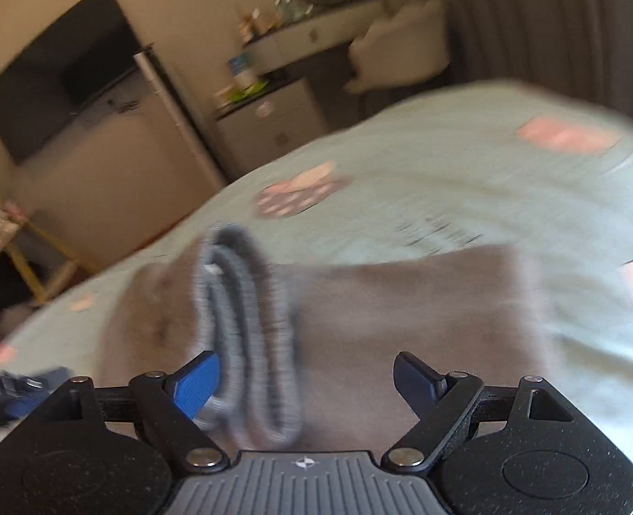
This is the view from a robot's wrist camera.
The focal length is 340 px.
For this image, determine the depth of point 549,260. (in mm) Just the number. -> 237
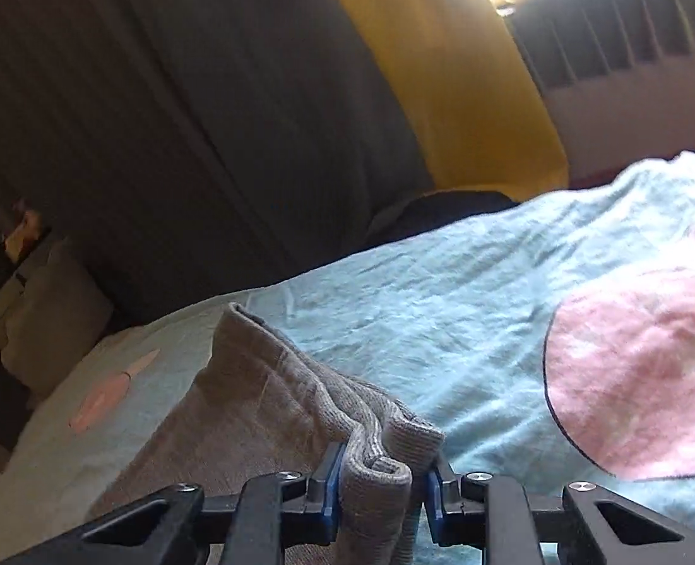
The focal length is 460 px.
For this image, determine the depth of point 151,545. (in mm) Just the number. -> 63
